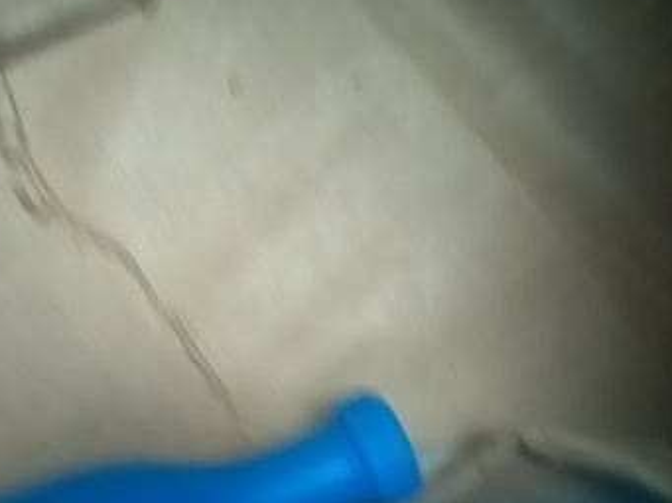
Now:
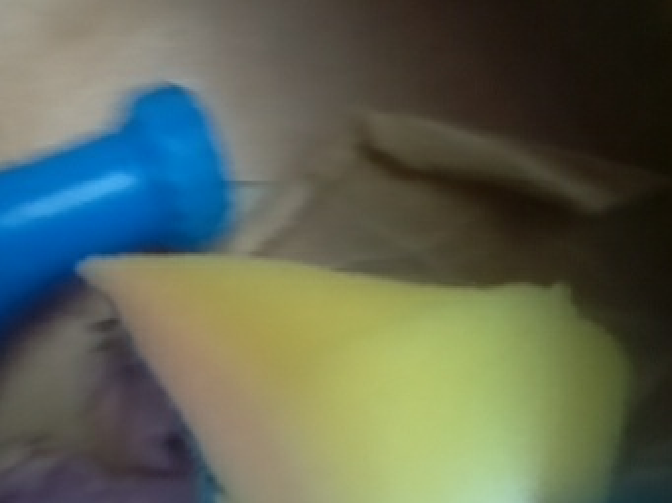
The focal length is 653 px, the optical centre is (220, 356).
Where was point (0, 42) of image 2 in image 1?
[241, 357]
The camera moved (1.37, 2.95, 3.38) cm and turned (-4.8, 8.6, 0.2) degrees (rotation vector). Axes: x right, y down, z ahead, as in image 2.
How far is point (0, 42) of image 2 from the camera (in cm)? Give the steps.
In image 1: (241, 357)
Lens distortion: too large to triangulate
Estimated depth ~ 7.8 cm
